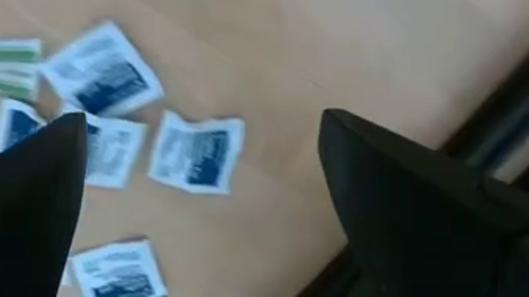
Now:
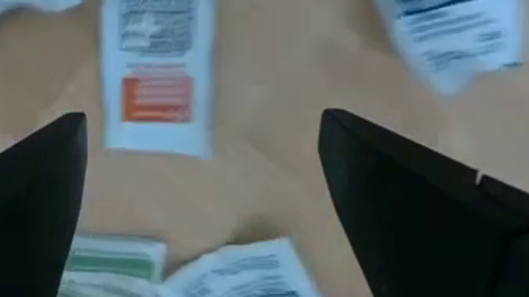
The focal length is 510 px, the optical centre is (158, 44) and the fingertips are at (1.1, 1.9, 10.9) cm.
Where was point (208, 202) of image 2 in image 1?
[62, 7]
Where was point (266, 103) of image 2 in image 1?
out of view
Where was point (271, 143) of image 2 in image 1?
out of view
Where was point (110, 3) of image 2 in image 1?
out of view
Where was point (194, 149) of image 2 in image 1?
out of view
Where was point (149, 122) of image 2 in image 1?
out of view
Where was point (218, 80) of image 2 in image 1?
out of view
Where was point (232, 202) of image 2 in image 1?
[78, 5]
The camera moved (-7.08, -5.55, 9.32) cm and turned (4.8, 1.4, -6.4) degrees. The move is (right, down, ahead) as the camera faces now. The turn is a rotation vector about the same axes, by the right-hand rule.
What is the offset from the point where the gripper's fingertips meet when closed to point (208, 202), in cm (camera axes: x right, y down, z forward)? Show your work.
In image 1: (62, 7)
Lens distortion: small
With the camera's turn undone = (62, 7) rotated by (-4.8, -1.4, 6.4) degrees = (52, 38)
Parallax in y = 38 − 202 = -164 px
Pixels from centre = 38 − 44 = -6 px
Depth = (focal length × move down − pixels from centre × move ahead) ÷ parallax = (510 × (-5.55) − (-6) × 9.32) ÷ (-164) = (-2830.5 − (-55.92)) ÷ (-164) = -2774.58 ÷ (-164) = 16.9 cm
Right of the camera = (x − centre x) × depth ÷ focal length = (208 − 158) × 16.9 ÷ 510 = 1.7 cm
Down from the camera = (y − centre y) × depth ÷ focal length = (202 − 44) × 16.9 ÷ 510 = 5.2 cm
Offset = (right, down, depth) − fingertips = (1.7, 5.2, 16.9) − (1.1, 1.9, 10.9) = (0.6, 3.3, 6.0) cm
Between the fingers? no
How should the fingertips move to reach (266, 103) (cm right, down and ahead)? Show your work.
In image 1: out of view, so can't triangulate
Depth ≈ 15.8 cm
Right of the camera = (x − centre x) × depth ÷ focal length = (266 − 158) × 15.8 ÷ 510 = 3.3 cm
Down from the camera = (y − centre y) × depth ÷ focal length = (103 − 44) × 15.8 ÷ 510 = 1.8 cm
Offset = (right, down, depth) − fingertips = (3.3, 1.8, 15.8) − (1.1, 1.9, 10.9) = (2.2, -0.1, 4.9) cm
Between the fingers? no
